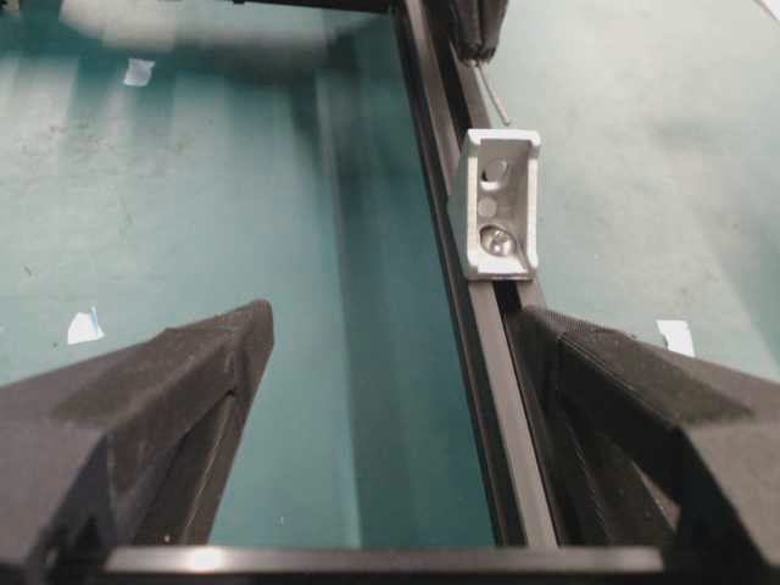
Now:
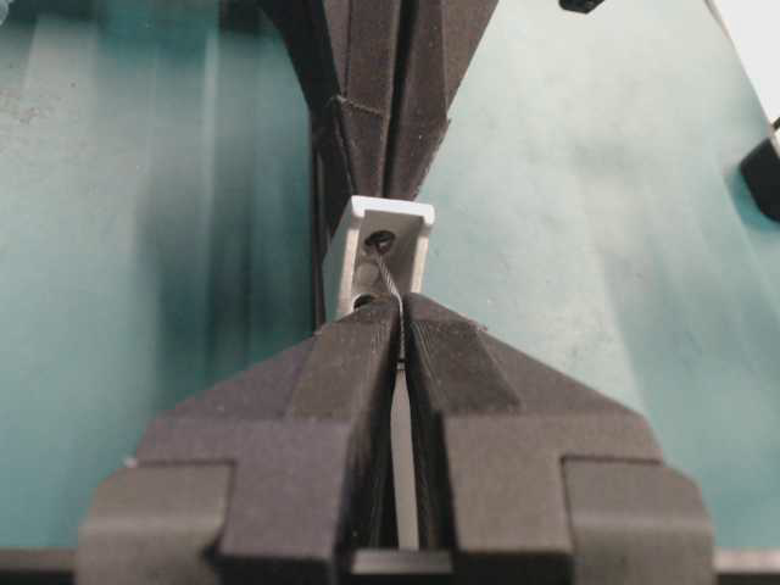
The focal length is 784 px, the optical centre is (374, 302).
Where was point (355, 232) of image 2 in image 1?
[474, 160]
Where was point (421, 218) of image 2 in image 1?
[528, 142]
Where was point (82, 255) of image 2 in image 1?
[237, 243]
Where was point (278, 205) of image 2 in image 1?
[395, 194]
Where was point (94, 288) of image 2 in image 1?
[251, 267]
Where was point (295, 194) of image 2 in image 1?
[408, 185]
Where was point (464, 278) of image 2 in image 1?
[570, 239]
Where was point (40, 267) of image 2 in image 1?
[205, 255]
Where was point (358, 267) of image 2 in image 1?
[480, 201]
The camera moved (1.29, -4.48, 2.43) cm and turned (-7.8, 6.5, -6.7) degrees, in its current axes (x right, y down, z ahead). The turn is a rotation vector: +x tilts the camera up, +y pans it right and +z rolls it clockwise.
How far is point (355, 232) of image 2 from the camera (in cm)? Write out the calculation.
Same point in image 1: (474, 160)
Lens distortion: small
With the camera's turn undone = (474, 160) rotated by (7.8, -6.5, 6.7) degrees = (409, 56)
Shift in y = 56 - 232 = -176 px
Pixels from centre = 56 - 302 = -246 px
Depth = (focal length * move down - pixels from centre * move ahead) / shift = (784 * (-4.48) - (-246) * 2.43) / (-176) = (-3512.32 - (-597.78)) / (-176) = -2914.54 / (-176) = 16.6 cm
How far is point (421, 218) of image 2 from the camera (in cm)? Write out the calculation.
Same point in image 1: (528, 142)
Lens distortion: small
With the camera's turn undone = (528, 142) rotated by (7.8, -6.5, 6.7) degrees = (465, 45)
Shift in y = 45 - 218 = -173 px
Pixels from centre = 45 - 302 = -257 px
Depth = (focal length * move down - pixels from centre * move ahead) / shift = (784 * (-4.48) - (-257) * 2.43) / (-173) = (-3512.32 - (-624.51)) / (-173) = -2887.81 / (-173) = 16.7 cm
